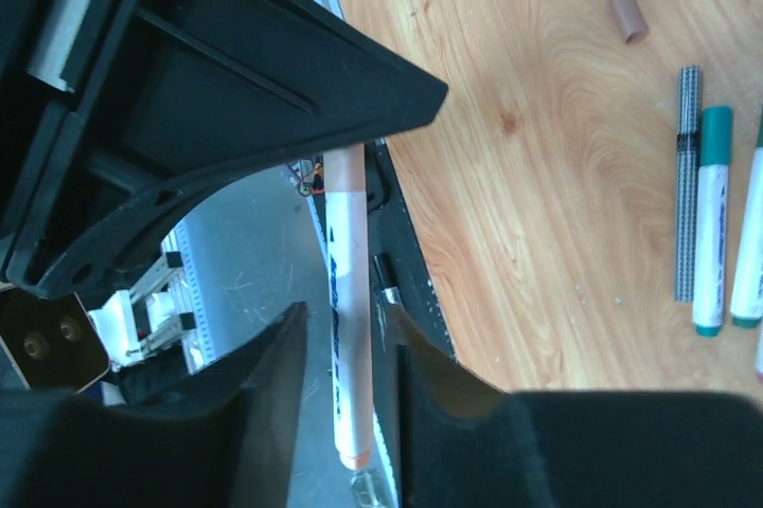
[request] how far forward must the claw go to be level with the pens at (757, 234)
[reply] Around 7.3 cm.
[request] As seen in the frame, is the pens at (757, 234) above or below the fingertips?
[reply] Above.
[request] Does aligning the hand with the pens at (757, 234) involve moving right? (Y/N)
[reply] Y.
